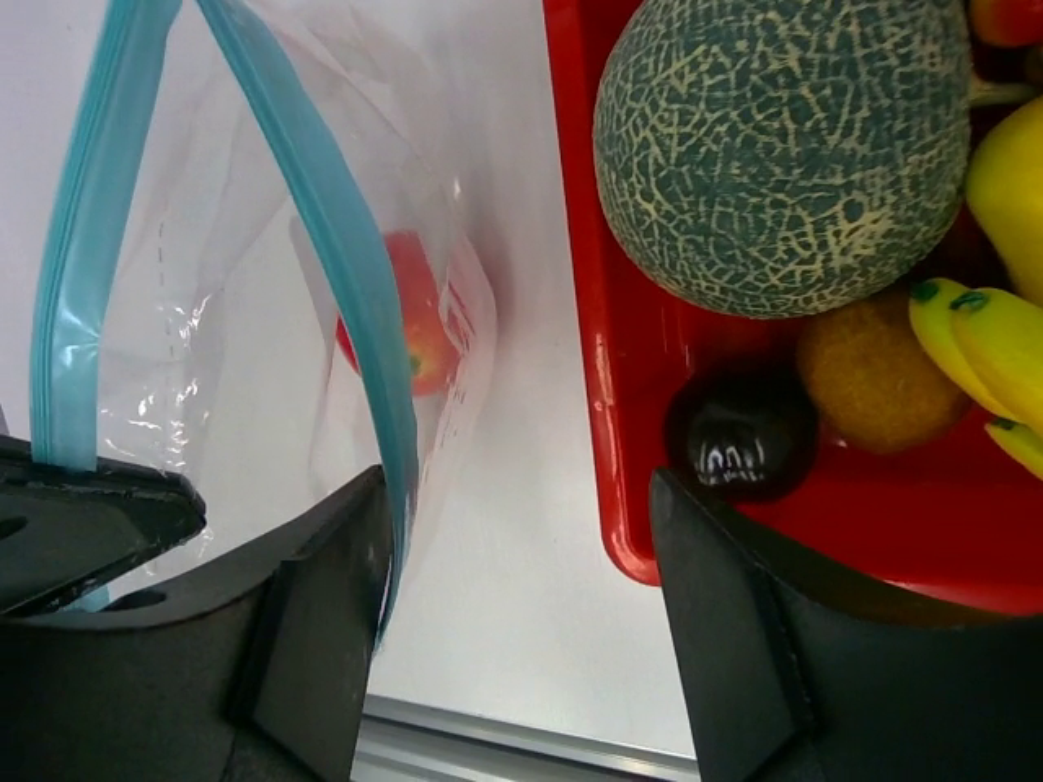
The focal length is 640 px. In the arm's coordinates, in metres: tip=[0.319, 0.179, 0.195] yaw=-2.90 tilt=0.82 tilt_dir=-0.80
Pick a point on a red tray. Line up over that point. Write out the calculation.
Red tray: pixel (584, 326)
Spot straight below the gripper: (682, 388)
Offset right in the image ≈ -0.029 m
Offset up in the image ≈ 0.028 m
Image right, in the arm's axes = (cos(yaw), sin(yaw)) = (cos(-2.90), sin(-2.90)) = (-0.971, -0.239)
Image up, in the arm's axes = (-sin(yaw), cos(yaw)) = (0.239, -0.971)
Move = offset right · image right + offset up · image up = -0.029 · (-0.971, -0.239) + 0.028 · (0.239, -0.971) = (0.035, -0.020) m
New position = tip + move = (0.319, 0.179) + (0.035, -0.020) = (0.354, 0.159) m
Distance to move = √(0.035² + (-0.020)²) = 0.040 m
Lined up before moving (within 0.02 m)? 0.040 ≥ 0.02, so no
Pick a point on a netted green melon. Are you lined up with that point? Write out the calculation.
Netted green melon: pixel (783, 147)
Spot straight below the gripper: (682, 388)
Offset right in the image ≈ 0.046 m
Offset up in the image ≈ 0.079 m
Image right, in the arm's axes = (cos(yaw), sin(yaw)) = (cos(-2.90), sin(-2.90)) = (-0.971, -0.239)
Image up, in the arm's axes = (-sin(yaw), cos(yaw)) = (0.239, -0.971)
Move = offset right · image right + offset up · image up = 0.046 · (-0.971, -0.239) + 0.079 · (0.239, -0.971) = (-0.026, -0.088) m
New position = tip + move = (0.319, 0.179) + (-0.026, -0.088) = (0.293, 0.091) m
Distance to move = √((-0.026)² + (-0.088)²) = 0.092 m
Lined up (within 0.02 m)? 0.092 ≥ 0.02, so no
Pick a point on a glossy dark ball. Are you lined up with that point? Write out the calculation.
Glossy dark ball: pixel (742, 437)
Spot straight below the gripper: (682, 388)
Offset right in the image ≈ 0.027 m
Offset up in the image ≈ -0.015 m
Image right, in the arm's axes = (cos(yaw), sin(yaw)) = (cos(-2.90), sin(-2.90)) = (-0.971, -0.239)
Image up, in the arm's axes = (-sin(yaw), cos(yaw)) = (0.239, -0.971)
Move = offset right · image right + offset up · image up = 0.027 · (-0.971, -0.239) + (-0.015) · (0.239, -0.971) = (-0.030, 0.008) m
New position = tip + move = (0.319, 0.179) + (-0.030, 0.008) = (0.289, 0.187) m
Distance to move = √((-0.030)² + 0.008²) = 0.031 m
Lined up (within 0.02 m)? 0.031 ≥ 0.02, so no
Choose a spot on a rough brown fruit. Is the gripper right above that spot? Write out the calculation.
Rough brown fruit: pixel (872, 375)
Spot straight below the gripper: (682, 388)
Offset right in the image ≈ 0.071 m
Offset up in the image ≈ 0.011 m
Image right, in the arm's axes = (cos(yaw), sin(yaw)) = (cos(-2.90), sin(-2.90)) = (-0.971, -0.239)
Image up, in the arm's axes = (-sin(yaw), cos(yaw)) = (0.239, -0.971)
Move = offset right · image right + offset up · image up = 0.071 · (-0.971, -0.239) + 0.011 · (0.239, -0.971) = (-0.066, -0.028) m
New position = tip + move = (0.319, 0.179) + (-0.066, -0.028) = (0.253, 0.151) m
Distance to move = √((-0.066)² + (-0.028)²) = 0.072 m
Lined up (within 0.02 m)? 0.072 ≥ 0.02, so no
